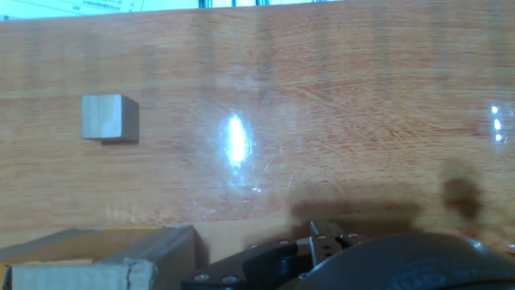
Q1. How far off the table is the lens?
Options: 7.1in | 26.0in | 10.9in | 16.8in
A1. 10.9in

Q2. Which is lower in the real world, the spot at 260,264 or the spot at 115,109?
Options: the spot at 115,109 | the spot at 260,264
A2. the spot at 115,109

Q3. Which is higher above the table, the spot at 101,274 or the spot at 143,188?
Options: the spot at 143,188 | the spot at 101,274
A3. the spot at 101,274

